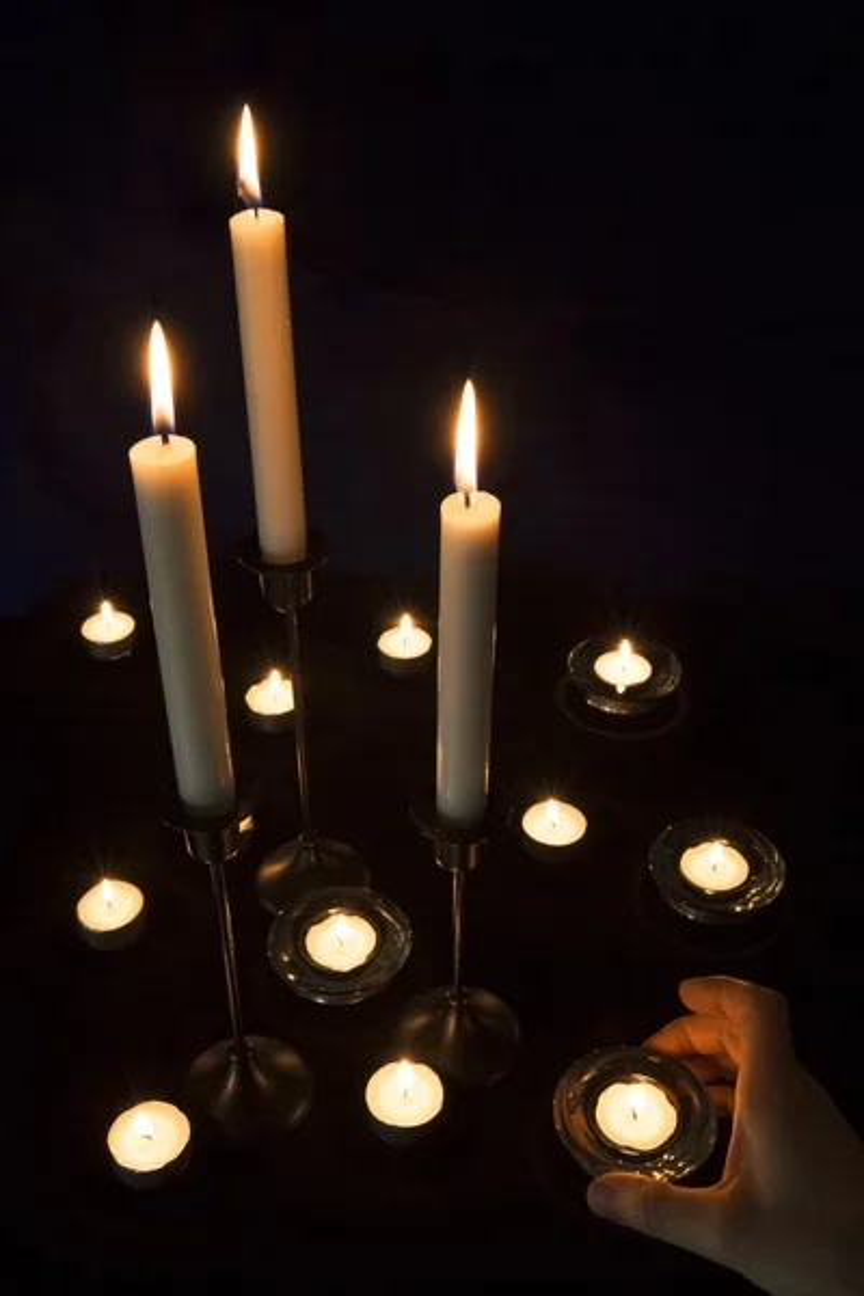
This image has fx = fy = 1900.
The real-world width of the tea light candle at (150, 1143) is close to four centimetres.
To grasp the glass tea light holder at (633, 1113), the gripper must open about seven centimetres.
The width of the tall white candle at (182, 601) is two centimetres.
